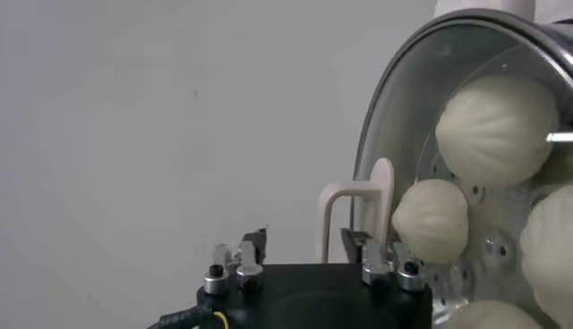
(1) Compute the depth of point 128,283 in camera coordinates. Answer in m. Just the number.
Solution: 0.532
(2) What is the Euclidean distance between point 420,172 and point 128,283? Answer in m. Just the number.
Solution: 0.527
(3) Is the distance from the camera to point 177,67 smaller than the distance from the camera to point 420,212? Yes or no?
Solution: No
